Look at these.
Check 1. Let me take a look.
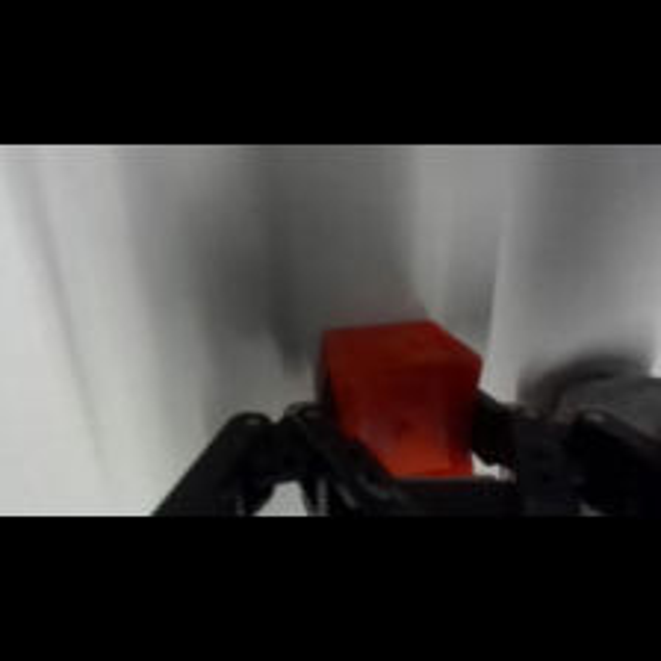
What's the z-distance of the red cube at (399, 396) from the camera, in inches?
4.8 inches

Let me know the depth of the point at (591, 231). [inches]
6.5 inches

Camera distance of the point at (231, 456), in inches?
3.8 inches

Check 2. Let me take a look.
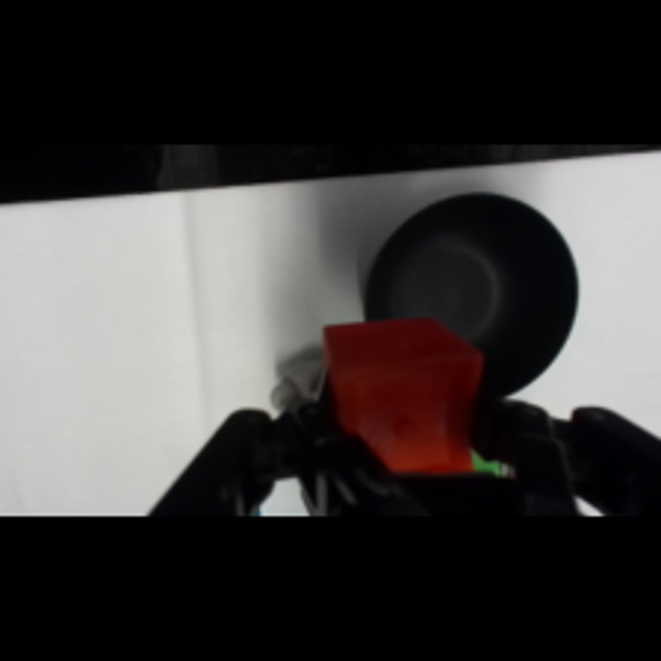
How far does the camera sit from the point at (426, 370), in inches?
4.8 inches

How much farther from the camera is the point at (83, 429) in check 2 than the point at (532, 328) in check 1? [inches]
7.8 inches

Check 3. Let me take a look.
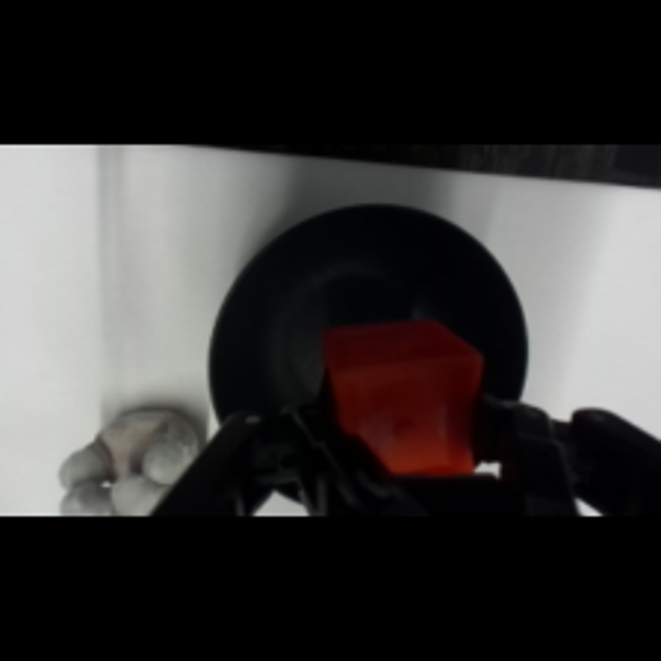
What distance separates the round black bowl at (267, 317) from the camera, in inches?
8.7 inches

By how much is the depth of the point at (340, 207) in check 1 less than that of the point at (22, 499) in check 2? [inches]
9.2 inches

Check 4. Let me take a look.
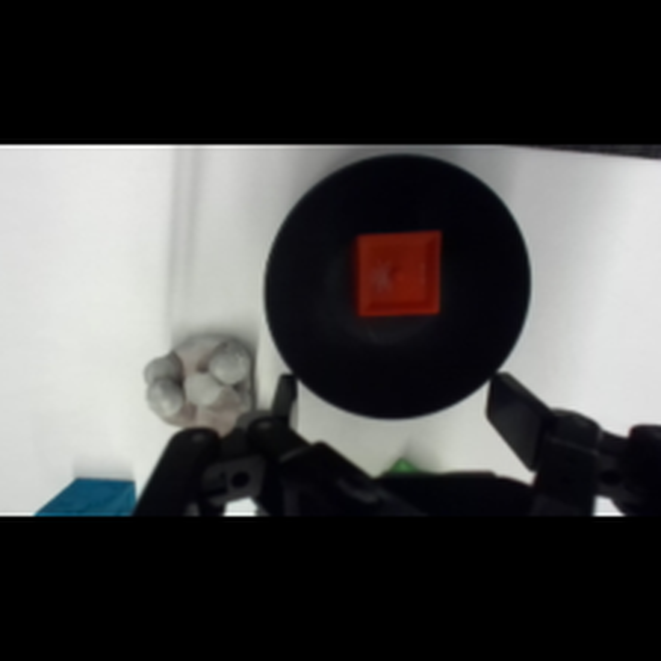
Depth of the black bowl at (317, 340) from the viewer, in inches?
11.0 inches

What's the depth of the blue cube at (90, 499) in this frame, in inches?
11.9 inches

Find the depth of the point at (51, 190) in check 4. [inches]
11.1 inches

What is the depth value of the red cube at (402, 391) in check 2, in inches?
4.8 inches

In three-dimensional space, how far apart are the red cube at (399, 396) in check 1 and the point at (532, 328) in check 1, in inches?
3.8 inches

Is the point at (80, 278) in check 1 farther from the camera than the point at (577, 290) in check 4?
No

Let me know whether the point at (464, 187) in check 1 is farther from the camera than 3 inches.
Yes

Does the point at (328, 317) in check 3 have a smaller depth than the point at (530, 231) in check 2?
Yes

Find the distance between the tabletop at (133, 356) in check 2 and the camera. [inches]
14.3 inches

